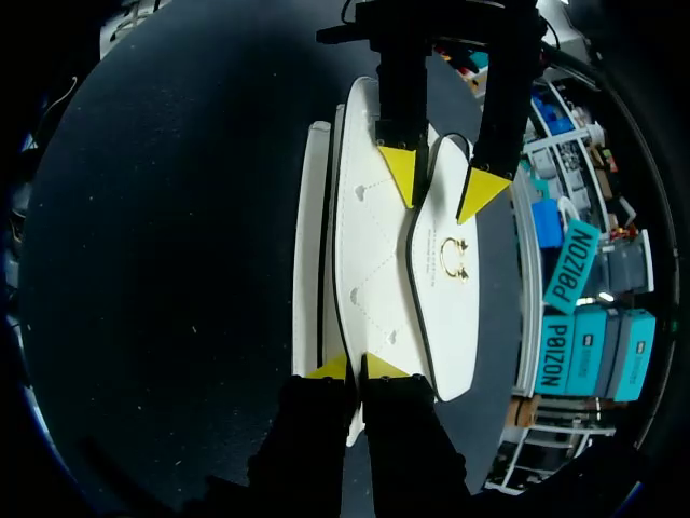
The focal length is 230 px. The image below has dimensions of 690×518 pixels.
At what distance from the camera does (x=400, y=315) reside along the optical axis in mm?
122

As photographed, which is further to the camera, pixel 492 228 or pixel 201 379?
pixel 492 228

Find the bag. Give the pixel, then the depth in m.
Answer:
[377, 248], 0.114 m

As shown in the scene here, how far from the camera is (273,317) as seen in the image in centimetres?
11.7

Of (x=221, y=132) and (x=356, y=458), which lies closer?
(x=221, y=132)

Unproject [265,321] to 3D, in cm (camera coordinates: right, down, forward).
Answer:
(-4.9, 2.8, 11.4)

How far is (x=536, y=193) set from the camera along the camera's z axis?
910mm

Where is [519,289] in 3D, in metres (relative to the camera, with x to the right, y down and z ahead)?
(0.345, 0.046, 0.398)

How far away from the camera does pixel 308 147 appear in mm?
139

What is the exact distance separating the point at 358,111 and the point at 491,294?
29.5cm

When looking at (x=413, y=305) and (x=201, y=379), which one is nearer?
(x=201, y=379)

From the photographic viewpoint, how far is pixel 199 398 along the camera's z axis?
8.5 cm

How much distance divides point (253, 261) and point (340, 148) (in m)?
0.074

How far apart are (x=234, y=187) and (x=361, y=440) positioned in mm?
194

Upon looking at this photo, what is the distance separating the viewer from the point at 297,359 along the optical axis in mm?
121

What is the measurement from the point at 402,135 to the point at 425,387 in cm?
12.2

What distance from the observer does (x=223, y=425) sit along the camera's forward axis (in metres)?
0.088

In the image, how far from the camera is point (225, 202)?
10.6 centimetres

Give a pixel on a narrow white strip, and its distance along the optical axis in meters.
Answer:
(309, 237), 0.134 meters
